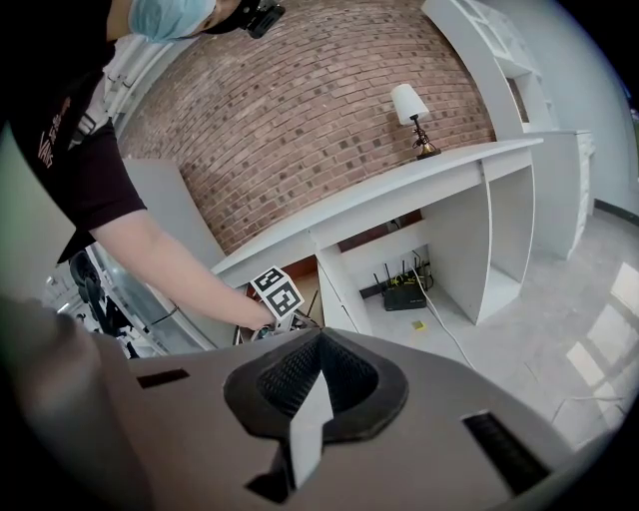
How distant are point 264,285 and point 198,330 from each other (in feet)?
2.190

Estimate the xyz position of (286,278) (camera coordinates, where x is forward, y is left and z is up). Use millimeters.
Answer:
(275, 67, -50)

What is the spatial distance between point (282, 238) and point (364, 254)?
0.660 meters

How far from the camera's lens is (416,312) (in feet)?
2.508

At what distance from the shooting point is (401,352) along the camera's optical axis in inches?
2.52

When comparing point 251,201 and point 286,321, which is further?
point 251,201

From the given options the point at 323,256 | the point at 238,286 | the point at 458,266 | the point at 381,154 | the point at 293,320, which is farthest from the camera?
the point at 381,154

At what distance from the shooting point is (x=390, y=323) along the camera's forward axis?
2.583ft

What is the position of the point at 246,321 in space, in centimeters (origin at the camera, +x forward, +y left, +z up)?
(24.3, 13.7, -12.6)

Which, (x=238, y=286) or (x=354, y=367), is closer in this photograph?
(x=354, y=367)

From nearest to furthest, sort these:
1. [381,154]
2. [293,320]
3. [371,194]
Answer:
[371,194]
[293,320]
[381,154]

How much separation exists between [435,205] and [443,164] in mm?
475

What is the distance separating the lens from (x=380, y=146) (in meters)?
0.736

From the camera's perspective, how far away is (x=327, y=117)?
68.3 centimetres

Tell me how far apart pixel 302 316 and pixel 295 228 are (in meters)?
0.195

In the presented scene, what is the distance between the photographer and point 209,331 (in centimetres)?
62.3

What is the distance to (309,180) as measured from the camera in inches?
32.69

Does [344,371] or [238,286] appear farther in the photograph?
[238,286]

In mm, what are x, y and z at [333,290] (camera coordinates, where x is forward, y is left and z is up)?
(430, -34, -112)

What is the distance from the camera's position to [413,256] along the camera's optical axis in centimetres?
86.5

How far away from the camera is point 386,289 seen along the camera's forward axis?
3.200 feet

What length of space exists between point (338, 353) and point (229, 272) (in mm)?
453

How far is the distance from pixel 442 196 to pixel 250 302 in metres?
0.497
